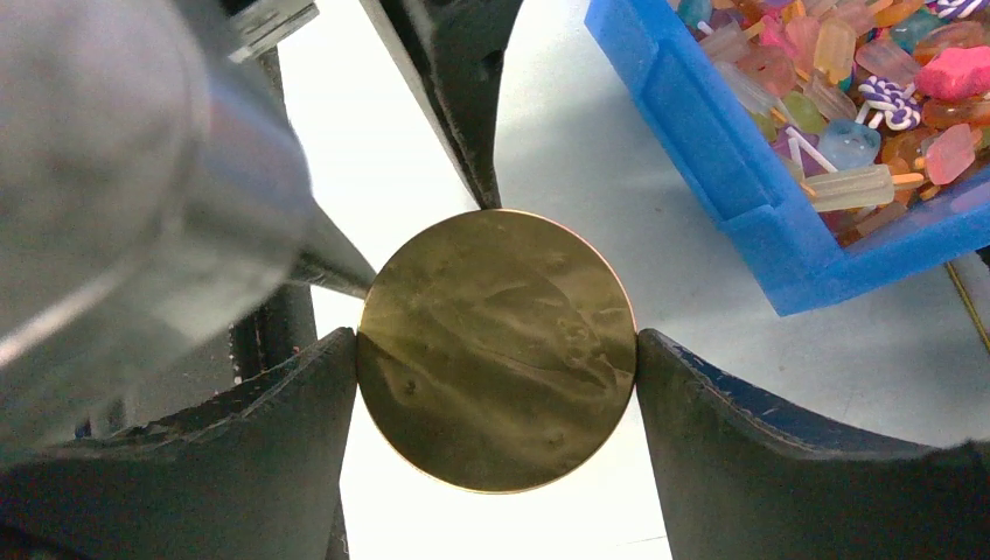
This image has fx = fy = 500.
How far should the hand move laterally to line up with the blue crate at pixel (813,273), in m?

Relative to the jaws, the side-to-side position of the blue crate at pixel (813,273) is 0.108 metres right.

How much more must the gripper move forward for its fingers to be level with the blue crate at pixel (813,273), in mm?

Moving straight along its axis, the tool tip reaches the level of the blue crate at pixel (813,273) after 29 millimetres.

